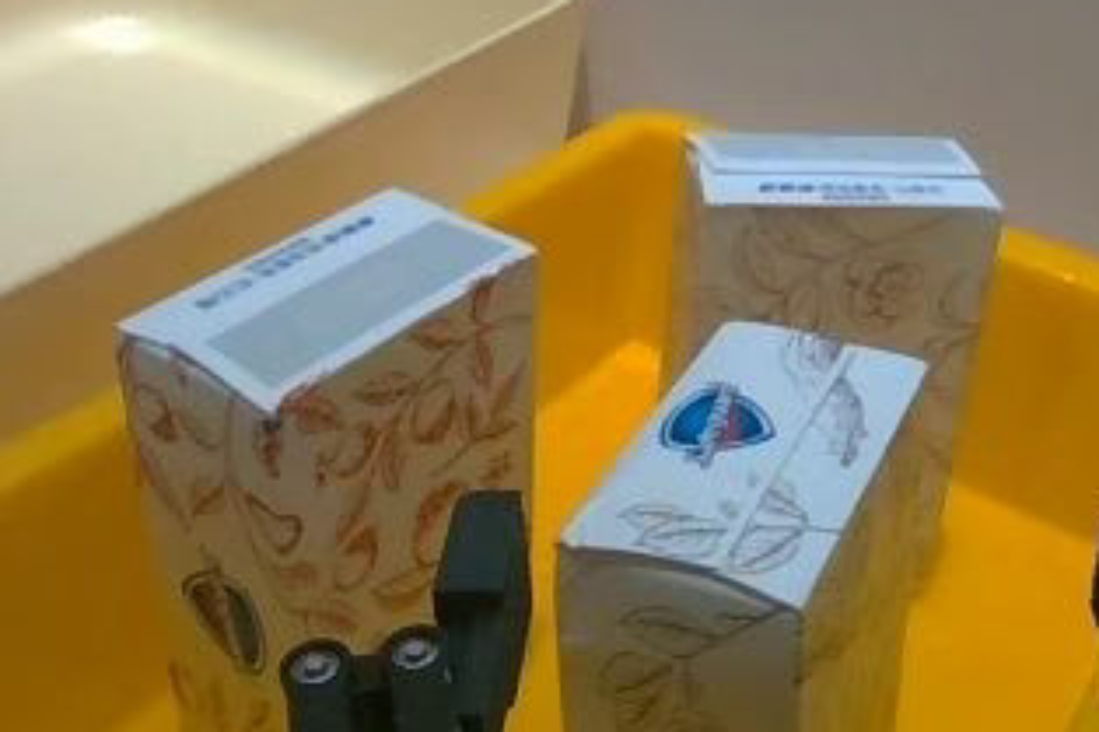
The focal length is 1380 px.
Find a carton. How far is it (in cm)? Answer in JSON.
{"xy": [327, 387], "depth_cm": 20.2}
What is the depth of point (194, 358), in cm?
20.1
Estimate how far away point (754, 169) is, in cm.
27.2
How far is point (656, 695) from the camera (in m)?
0.184
